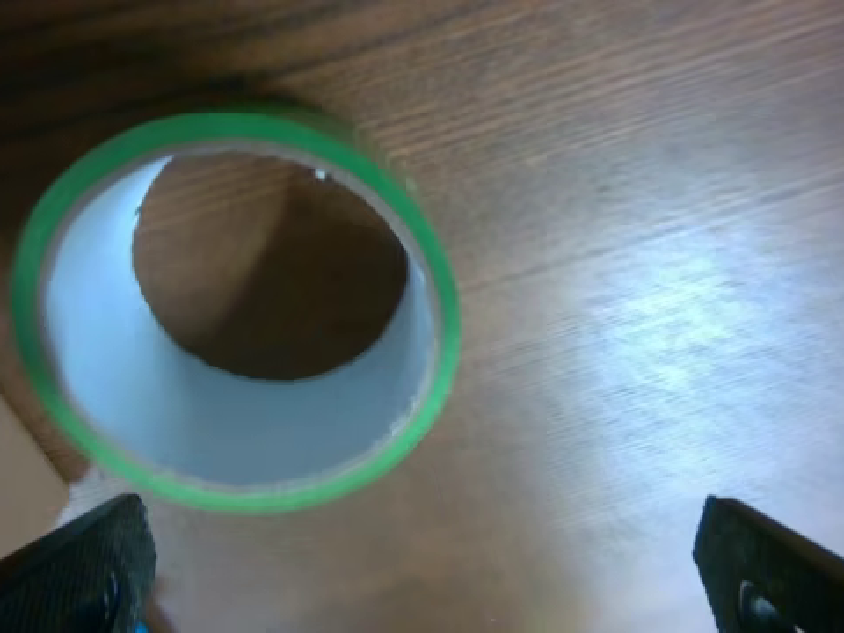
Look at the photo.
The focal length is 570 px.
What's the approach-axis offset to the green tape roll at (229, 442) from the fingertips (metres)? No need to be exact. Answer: 0.05 metres forward.
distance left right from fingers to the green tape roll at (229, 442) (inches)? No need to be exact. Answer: Maybe 2 inches left.
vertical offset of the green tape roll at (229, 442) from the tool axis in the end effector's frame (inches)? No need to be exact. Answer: Go 1 inch down.
